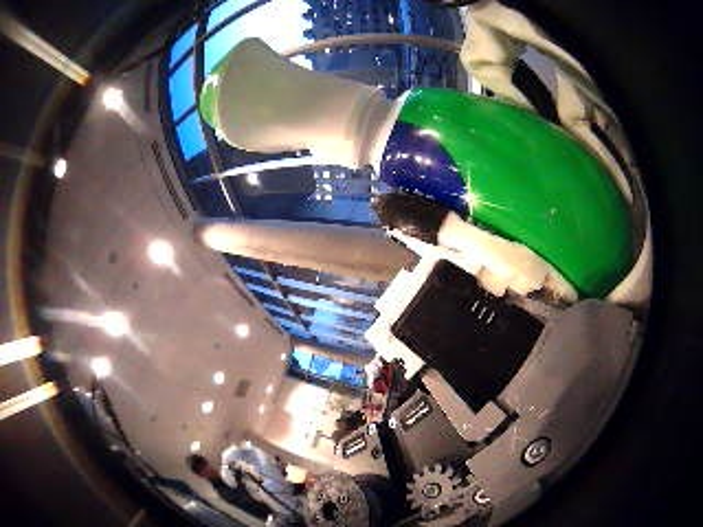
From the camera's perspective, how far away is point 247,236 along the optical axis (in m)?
1.977

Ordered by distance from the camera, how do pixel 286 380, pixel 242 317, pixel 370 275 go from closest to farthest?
pixel 370 275 < pixel 242 317 < pixel 286 380

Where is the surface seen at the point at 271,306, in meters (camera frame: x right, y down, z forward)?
(-2.369, 1.392, 4.684)

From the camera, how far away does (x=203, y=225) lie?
7.355ft

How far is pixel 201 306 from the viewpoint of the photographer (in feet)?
8.569

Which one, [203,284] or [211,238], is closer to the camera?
[211,238]

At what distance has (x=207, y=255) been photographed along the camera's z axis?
2.800 m

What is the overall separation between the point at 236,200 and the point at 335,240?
1970mm

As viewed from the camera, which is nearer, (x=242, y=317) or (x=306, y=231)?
(x=306, y=231)

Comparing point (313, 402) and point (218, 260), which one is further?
point (313, 402)

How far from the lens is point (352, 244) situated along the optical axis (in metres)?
1.712

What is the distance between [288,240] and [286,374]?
5.901 metres

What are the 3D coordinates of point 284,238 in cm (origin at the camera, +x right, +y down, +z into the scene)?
(-75.5, -25.8, 185.6)

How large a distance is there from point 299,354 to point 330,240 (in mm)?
5716

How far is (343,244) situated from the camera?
1.727 meters

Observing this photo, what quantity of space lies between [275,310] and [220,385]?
2.706 meters

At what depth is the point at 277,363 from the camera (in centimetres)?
513.7

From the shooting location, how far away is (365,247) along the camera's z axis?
1.687 metres

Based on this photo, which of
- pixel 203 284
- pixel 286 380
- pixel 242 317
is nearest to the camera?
pixel 203 284

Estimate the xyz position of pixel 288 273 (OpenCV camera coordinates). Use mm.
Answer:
(-1349, 289, 3584)

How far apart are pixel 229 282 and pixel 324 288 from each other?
7.512ft

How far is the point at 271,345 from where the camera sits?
4860 mm

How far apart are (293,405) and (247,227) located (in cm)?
584.0
